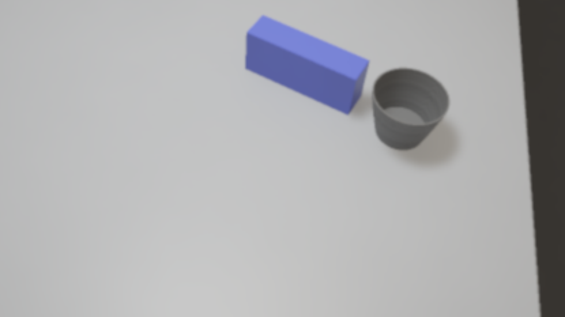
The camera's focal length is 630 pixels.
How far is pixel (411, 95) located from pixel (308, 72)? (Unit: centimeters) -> 10.4
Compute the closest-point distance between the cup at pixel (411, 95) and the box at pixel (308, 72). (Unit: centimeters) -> 1.5
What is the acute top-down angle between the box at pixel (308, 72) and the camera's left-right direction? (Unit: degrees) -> 29
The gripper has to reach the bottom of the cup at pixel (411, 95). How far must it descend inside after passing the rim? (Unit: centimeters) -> 4.3
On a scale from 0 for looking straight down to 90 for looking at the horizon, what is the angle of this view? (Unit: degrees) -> 38
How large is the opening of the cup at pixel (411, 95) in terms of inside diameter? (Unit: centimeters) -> 6.9
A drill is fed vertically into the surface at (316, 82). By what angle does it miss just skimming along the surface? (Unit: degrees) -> 0
